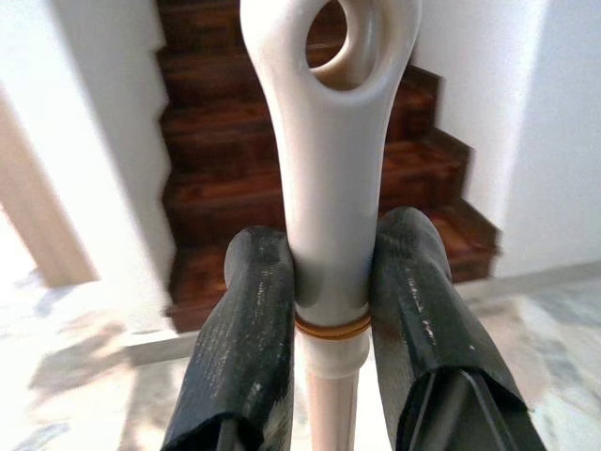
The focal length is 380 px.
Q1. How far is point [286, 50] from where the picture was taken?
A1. ~2.4 in

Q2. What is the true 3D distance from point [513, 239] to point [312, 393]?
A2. ~40.8 in

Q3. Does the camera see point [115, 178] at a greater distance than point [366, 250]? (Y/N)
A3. Y

